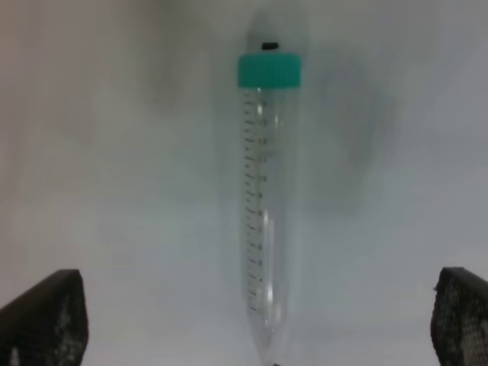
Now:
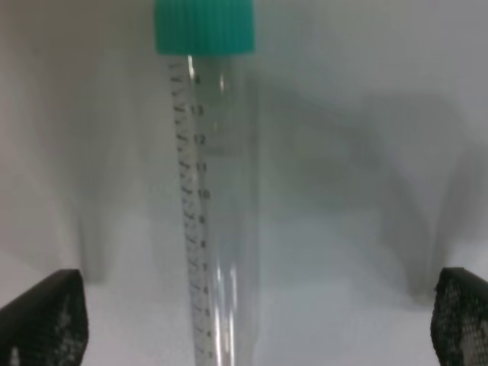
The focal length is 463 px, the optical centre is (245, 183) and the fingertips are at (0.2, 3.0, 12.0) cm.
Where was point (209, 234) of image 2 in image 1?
[264, 206]
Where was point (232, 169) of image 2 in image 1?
[283, 162]
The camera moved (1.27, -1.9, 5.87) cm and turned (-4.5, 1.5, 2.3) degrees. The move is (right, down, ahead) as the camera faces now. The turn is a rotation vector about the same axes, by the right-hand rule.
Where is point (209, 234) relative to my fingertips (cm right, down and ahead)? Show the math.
Same point in image 1: (264, 206)
Lens distortion: small
With the camera's turn undone = (264, 206) rotated by (4.5, -1.5, -2.3) degrees = (252, 169)
Disparity in y = 169 - 234 = -65 px
Pixels from centre = 169 - 183 = -14 px
Depth = (focal length · move down - pixels from centre · move ahead) / disparity = (463 · (-1.9) - (-14) · 5.87) / (-65) = (-879.7 - (-82.18)) / (-65) = -797.52 / (-65) = 12.3 cm
Right of the camera = (x - centre x) · depth / focal length = (209 - 245) · 12.3 / 463 = -1.0 cm
Down from the camera = (y - centre y) · depth / focal length = (234 - 183) · 12.3 / 463 = 1.4 cm
Offset = (right, down, depth) - fingertips = (-1.0, 1.4, 12.3) - (0.2, 3.0, 12.0) = (-1.2, -1.6, 0.3) cm
Would the fingertips close on that exact spot? maybe
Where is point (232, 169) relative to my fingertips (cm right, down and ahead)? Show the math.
Same point in image 1: (283, 162)
Lens distortion: small
With the camera's turn undone = (283, 162) rotated by (4.5, -1.5, -2.3) degrees = (269, 124)
Disparity in y = 124 - 169 = -45 px
Pixels from centre = 124 - 183 = -59 px
Depth = (focal length · move down - pixels from centre · move ahead) / disparity = (463 · (-1.9) - (-59) · 5.87) / (-45) = (-879.7 - (-346.33)) / (-45) = -533.37 / (-45) = 11.9 cm
Right of the camera = (x - centre x) · depth / focal length = (232 - 245) · 11.9 / 463 = -0.3 cm
Down from the camera = (y - centre y) · depth / focal length = (169 - 183) · 11.9 / 463 = -0.4 cm
Offset = (right, down, depth) - fingertips = (-0.3, -0.4, 11.9) - (0.2, 3.0, 12.0) = (-0.5, -3.4, -0.1) cm
Would the fingertips close on that exact spot? no
